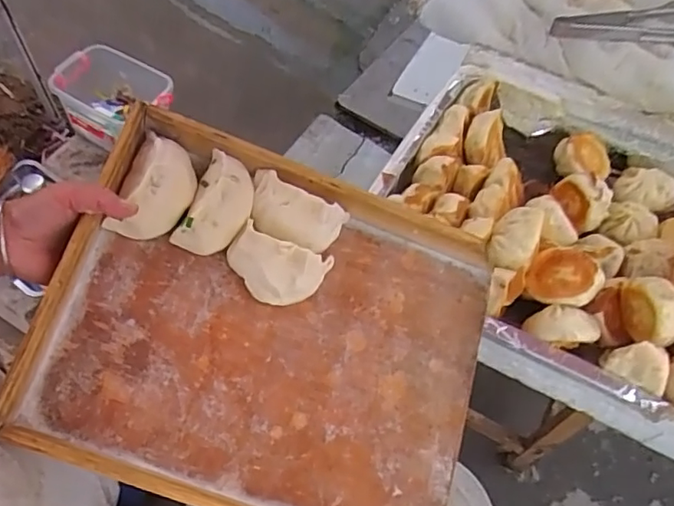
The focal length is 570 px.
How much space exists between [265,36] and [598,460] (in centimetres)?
163.5

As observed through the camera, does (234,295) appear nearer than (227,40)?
Yes

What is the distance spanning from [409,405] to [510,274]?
0.902ft

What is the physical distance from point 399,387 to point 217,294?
0.614 ft

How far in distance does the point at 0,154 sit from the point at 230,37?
0.998 m

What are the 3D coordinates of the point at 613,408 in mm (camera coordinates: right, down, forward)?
(313, 182, 712)

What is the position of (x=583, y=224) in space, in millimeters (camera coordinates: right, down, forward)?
(321, -35, 835)

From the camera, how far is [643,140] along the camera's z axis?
898 mm

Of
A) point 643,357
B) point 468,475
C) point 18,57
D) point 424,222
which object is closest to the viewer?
point 424,222

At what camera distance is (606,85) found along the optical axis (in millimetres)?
893

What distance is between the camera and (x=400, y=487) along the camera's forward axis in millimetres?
504

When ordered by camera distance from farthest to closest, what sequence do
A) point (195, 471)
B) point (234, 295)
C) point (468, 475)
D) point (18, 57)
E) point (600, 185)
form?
1. point (18, 57)
2. point (468, 475)
3. point (600, 185)
4. point (234, 295)
5. point (195, 471)

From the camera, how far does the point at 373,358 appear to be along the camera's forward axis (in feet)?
1.748

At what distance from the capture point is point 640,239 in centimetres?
81.2

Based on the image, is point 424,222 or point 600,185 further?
point 600,185

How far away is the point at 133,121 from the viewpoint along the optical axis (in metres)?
0.483

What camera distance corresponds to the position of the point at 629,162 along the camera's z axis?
0.900 m

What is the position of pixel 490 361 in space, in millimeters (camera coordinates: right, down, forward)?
(193, 142, 775)

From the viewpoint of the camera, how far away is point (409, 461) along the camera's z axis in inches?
20.11

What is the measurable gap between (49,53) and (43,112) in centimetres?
28.7

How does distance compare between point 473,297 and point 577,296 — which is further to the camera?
point 577,296

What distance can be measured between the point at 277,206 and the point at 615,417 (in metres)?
0.494

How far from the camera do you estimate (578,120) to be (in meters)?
0.929
